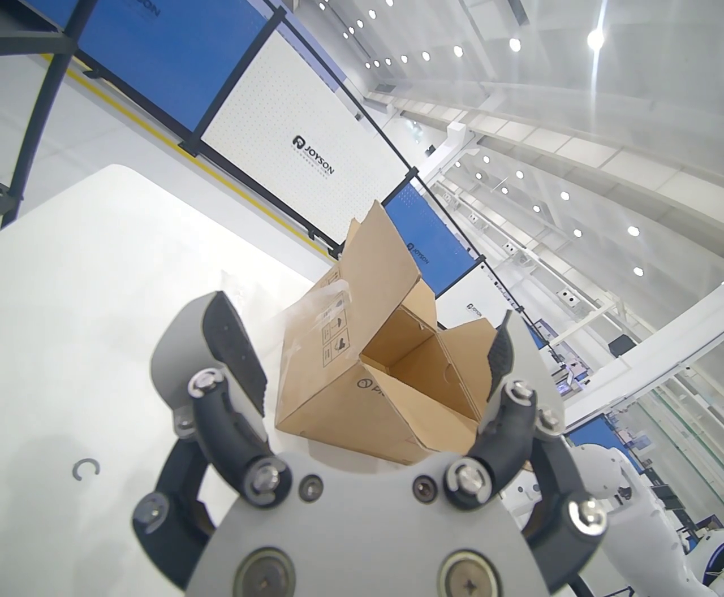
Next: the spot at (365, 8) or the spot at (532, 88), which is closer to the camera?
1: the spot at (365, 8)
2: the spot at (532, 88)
2: the spot at (532, 88)
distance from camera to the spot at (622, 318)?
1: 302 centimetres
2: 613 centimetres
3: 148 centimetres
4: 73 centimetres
2: 613 centimetres
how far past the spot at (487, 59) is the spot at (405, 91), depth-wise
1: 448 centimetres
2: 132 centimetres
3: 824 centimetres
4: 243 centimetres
4: 243 centimetres
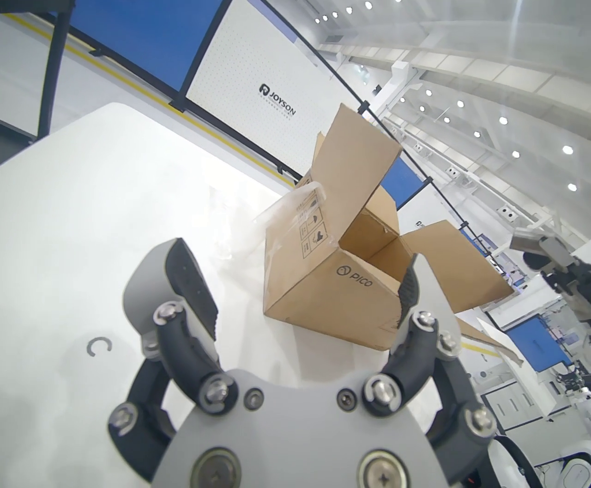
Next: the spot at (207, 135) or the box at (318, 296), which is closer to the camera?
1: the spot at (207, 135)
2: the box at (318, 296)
2: the box at (318, 296)
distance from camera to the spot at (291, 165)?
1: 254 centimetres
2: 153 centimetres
1: 254 centimetres
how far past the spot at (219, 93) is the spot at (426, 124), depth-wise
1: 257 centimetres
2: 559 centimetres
2: 559 centimetres
